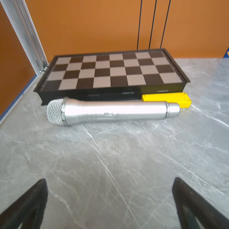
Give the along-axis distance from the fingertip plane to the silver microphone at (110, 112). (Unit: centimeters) 13.5 cm
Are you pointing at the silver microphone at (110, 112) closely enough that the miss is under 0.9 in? Yes
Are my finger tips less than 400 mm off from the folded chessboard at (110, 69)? Yes
